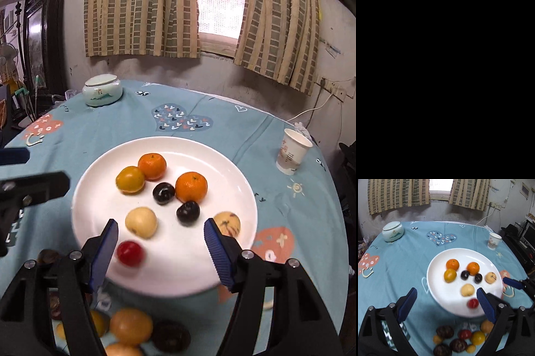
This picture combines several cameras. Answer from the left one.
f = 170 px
<question>Estimate the true distance between the speckled fruit at (227, 222) and the white plate at (224, 170). (Unit: m) No need to be exact. Format: JSON</question>
<answer>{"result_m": 0.10}</answer>
<question>Estimate the true distance between the surface at (256, 164) and the yellow-orange fruit at (130, 179). (Unit: m) No need to be exact. Format: JSON</question>
<answer>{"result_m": 0.25}</answer>
<question>Estimate the true distance between the pale yellow fruit at (141, 222) and the surface at (279, 136). (Unit: m) No need to be exact. Format: JSON</question>
<answer>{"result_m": 0.45}</answer>
